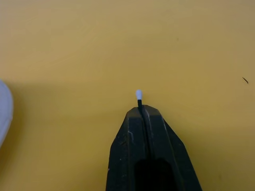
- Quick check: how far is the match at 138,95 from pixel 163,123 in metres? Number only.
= 0.043
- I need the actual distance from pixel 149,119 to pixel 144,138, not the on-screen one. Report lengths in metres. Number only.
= 0.011
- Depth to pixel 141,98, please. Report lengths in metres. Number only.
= 0.110
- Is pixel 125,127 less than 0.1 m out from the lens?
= Yes
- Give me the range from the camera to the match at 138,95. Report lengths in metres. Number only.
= 0.111
